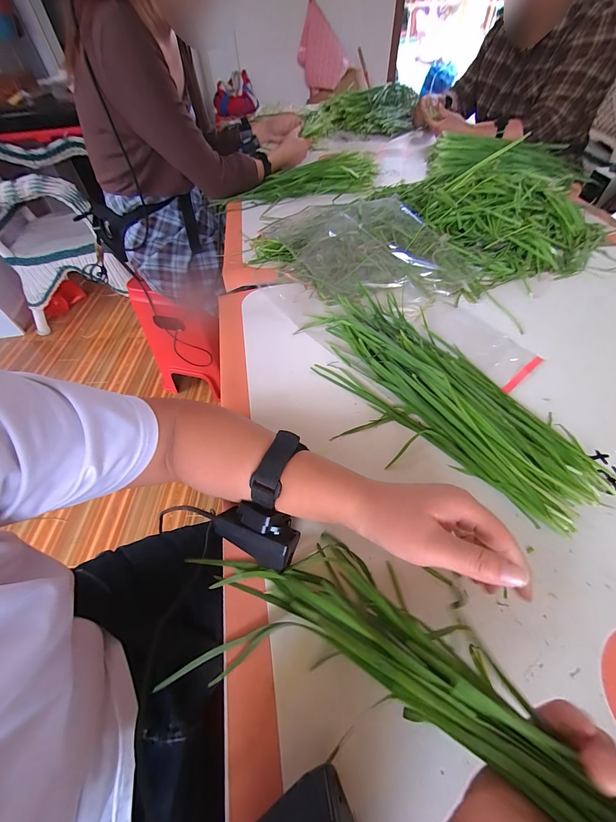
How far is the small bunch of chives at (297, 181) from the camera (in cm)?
76.2
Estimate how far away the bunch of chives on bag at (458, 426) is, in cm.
37.6
